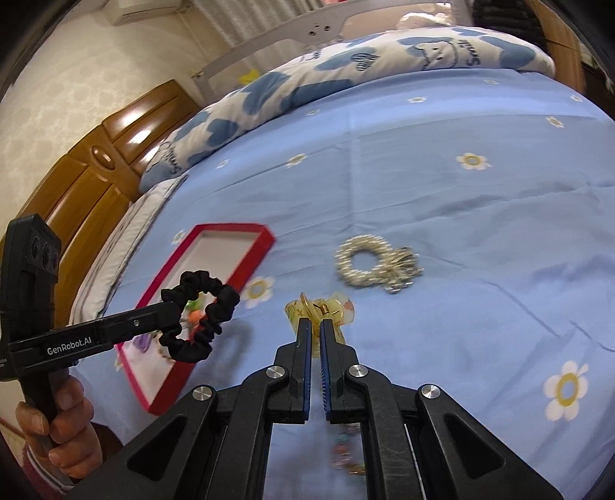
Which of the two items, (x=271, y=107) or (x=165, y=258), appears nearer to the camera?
(x=165, y=258)

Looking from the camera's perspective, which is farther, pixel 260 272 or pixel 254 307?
pixel 260 272

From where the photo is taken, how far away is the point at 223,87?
1292 millimetres

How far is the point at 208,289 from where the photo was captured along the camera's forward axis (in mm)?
201

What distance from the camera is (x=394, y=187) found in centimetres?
28.5

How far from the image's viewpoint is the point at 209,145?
2.642ft

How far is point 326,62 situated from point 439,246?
2.660 ft

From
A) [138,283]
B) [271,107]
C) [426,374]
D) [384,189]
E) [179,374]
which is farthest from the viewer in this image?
[271,107]

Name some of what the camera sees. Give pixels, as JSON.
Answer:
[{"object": "wooden headboard", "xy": [77, 184]}]

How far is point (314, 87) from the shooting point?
0.65 metres

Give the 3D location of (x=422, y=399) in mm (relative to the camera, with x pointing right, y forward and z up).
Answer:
(36, 63, -45)

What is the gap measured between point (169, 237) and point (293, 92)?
0.63 meters

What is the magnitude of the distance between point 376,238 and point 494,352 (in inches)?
6.30

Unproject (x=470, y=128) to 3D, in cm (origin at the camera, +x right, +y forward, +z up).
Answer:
(27.8, 29.8, 23.9)

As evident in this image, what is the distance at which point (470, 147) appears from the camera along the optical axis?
0.27 m

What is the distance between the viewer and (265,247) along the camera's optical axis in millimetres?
309

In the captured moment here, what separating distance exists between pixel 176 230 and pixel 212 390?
57.0 cm

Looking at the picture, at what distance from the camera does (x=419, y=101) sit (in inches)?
16.83
